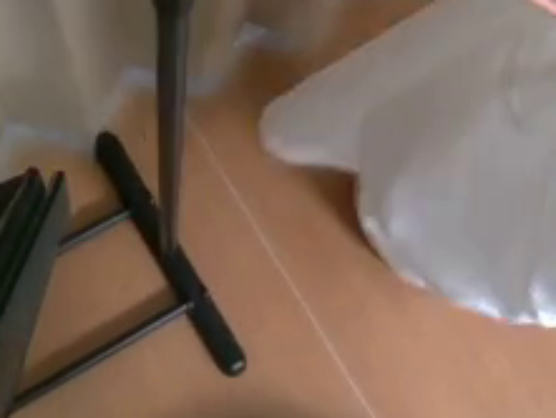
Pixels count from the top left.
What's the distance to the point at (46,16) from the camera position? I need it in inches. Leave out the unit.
36
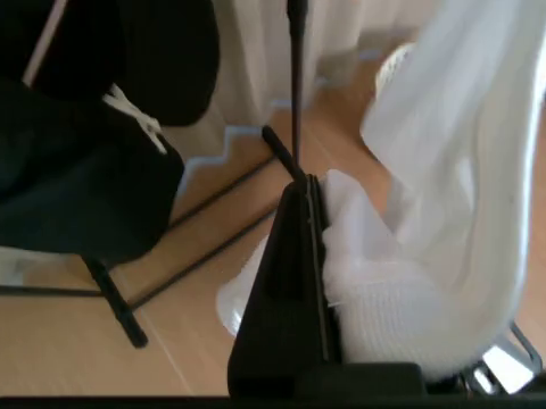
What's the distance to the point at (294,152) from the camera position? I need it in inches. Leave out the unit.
48
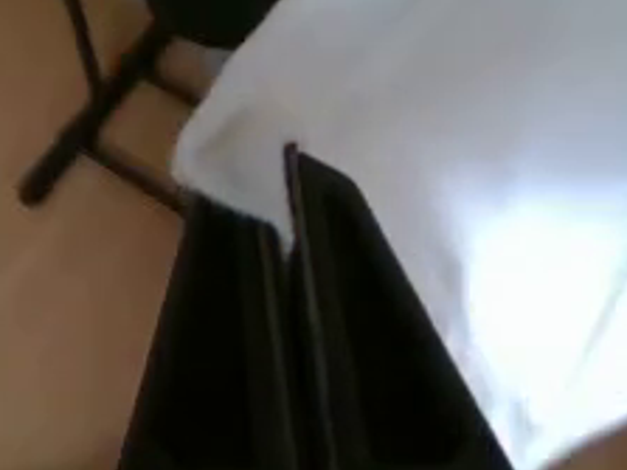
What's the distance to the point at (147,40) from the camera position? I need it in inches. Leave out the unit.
61
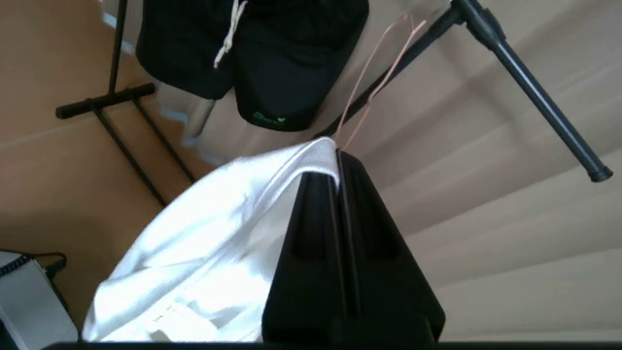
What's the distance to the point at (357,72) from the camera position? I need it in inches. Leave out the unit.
33
